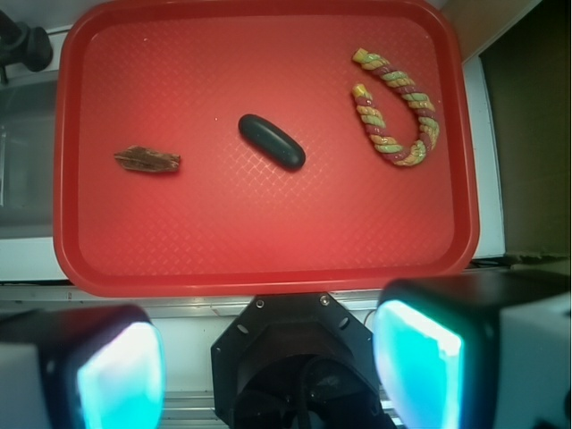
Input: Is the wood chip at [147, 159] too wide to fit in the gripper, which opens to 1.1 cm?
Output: yes
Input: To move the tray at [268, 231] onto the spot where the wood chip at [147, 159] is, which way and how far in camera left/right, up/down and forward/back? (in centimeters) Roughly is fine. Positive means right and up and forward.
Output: -11, 7, -1
